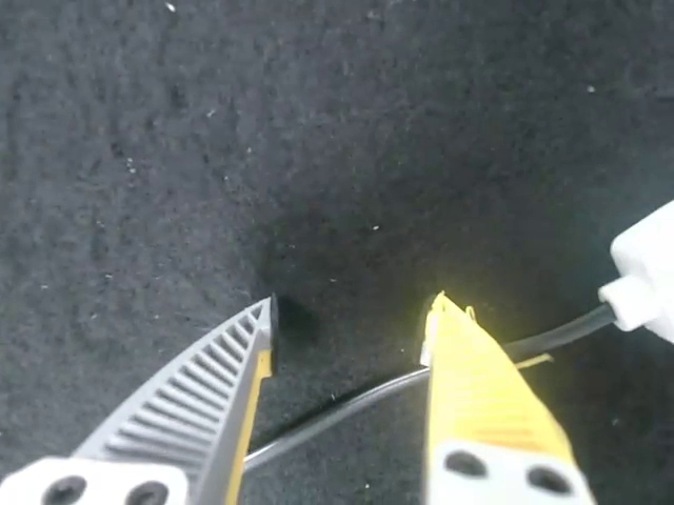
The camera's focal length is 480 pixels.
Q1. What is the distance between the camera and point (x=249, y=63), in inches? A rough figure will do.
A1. 4 in

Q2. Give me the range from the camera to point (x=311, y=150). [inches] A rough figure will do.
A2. 5 in

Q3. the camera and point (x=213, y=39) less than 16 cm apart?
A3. yes

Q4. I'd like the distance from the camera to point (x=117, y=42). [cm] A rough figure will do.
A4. 11 cm

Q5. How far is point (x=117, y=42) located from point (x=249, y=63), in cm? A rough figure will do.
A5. 3 cm

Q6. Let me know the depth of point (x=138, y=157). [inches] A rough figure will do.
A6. 5 in

